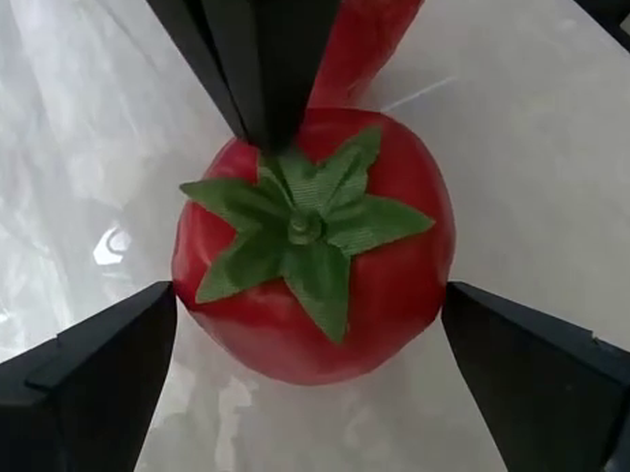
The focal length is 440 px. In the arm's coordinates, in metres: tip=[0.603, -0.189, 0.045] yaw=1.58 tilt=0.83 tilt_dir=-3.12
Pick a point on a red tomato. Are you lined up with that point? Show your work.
Red tomato: pixel (311, 240)
Where the gripper would land, going straight down: (315, 307)
Error right in the image ≈ -0.003 m
Error up in the image ≈ 0.004 m
Image right, in the arm's axes = (cos(yaw), sin(yaw)) = (cos(1.58), sin(1.58)) = (-0.009, 1.000)
Image up, in the arm's axes = (-sin(yaw), cos(yaw)) = (-1.000, -0.009)
Move = error right × image right + error up × image up = -0.003 × (-0.009, 1.000) + 0.004 × (-1.000, -0.009) = (-0.004, -0.003) m
Target = tip + move = (0.603, -0.189) + (-0.004, -0.003) = (0.599, -0.192) m
Length of the move = √((-0.004)² + (-0.003)²) = 0.005 m
Lined up (within 0.02 m)? 0.005 < 0.02, so yes
